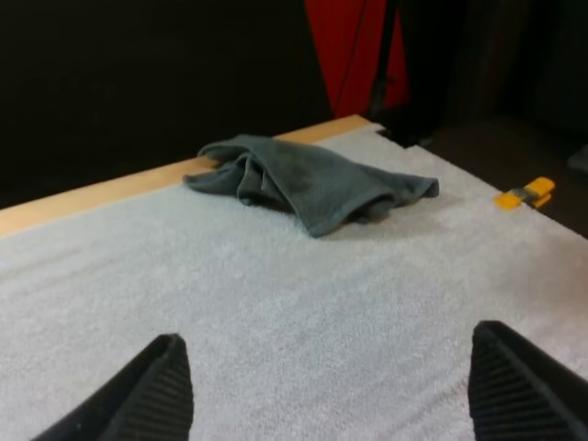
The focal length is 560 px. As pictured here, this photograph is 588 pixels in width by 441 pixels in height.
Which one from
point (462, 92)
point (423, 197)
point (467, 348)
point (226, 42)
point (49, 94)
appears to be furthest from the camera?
point (462, 92)

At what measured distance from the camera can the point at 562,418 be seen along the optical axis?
0.252 feet

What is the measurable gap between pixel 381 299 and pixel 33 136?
763 mm

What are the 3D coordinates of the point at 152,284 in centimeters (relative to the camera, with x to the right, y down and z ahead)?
(-16.2, 5.7, 59.2)

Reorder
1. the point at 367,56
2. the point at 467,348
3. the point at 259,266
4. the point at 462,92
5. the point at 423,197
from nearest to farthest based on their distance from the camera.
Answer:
the point at 467,348 < the point at 259,266 < the point at 423,197 < the point at 367,56 < the point at 462,92

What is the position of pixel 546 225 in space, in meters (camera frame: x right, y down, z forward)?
(0.315, -0.007, 0.739)

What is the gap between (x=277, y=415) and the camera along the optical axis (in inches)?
18.62

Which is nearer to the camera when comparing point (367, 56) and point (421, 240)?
point (421, 240)

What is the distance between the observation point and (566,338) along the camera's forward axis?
0.571 meters

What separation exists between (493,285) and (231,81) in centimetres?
78.7

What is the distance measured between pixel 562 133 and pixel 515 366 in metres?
1.677

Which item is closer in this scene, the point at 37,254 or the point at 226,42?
the point at 37,254

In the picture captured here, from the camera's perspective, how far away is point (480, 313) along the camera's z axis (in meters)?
0.592

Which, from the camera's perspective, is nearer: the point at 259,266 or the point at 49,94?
the point at 259,266

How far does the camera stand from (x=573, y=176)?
1356 mm

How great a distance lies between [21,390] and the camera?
1.556ft

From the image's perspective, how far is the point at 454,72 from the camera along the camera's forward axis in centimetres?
162.4

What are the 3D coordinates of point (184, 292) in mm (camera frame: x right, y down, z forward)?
(-127, 65, 585)

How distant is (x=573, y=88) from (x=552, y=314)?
1156 mm

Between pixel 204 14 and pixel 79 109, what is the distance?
0.302 m

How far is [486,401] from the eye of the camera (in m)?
0.098

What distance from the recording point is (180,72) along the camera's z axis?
113.3cm

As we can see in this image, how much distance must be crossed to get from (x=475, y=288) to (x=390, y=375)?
0.170 m
